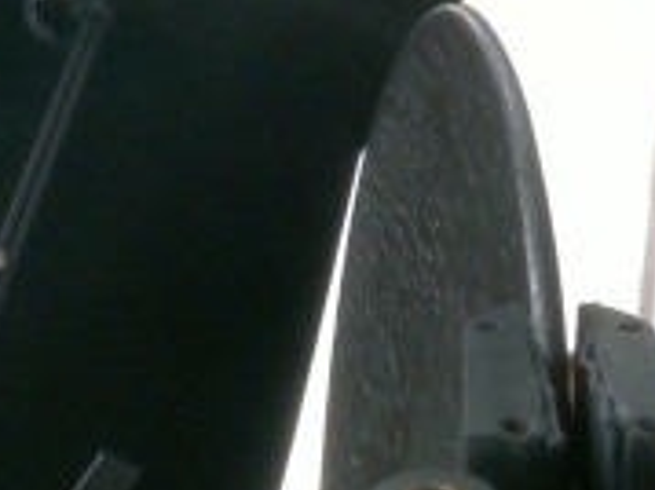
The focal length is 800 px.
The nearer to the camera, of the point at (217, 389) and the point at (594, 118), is the point at (594, 118).
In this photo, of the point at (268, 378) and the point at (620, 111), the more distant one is the point at (268, 378).
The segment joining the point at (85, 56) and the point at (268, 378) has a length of 2.1 ft.
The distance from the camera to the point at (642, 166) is 1.0 ft.
